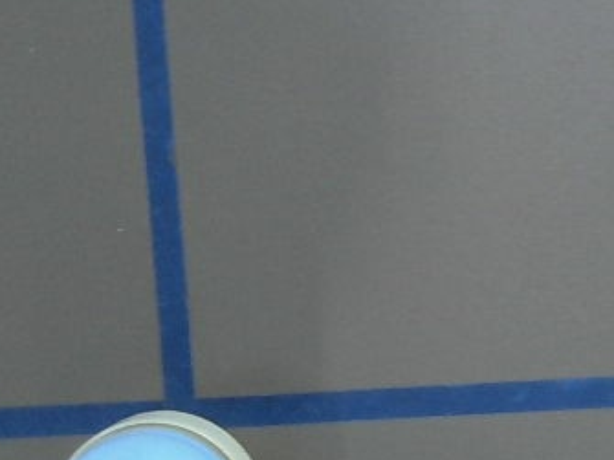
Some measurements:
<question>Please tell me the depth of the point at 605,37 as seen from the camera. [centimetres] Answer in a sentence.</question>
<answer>The point at 605,37 appears at a camera distance of 25.3 centimetres.</answer>
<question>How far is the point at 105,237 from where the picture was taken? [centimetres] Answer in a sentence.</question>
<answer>In camera coordinates, the point at 105,237 has a depth of 26.9 centimetres.</answer>
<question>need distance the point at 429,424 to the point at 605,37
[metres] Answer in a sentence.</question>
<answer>As the crow flies, the point at 429,424 to the point at 605,37 is 0.130 metres.</answer>
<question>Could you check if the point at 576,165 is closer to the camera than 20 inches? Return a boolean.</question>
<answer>True</answer>
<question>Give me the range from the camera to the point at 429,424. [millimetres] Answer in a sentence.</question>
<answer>Measured from the camera, the point at 429,424 is 253 millimetres away.</answer>
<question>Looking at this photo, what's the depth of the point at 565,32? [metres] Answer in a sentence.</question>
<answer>In camera coordinates, the point at 565,32 has a depth of 0.254 metres.</answer>
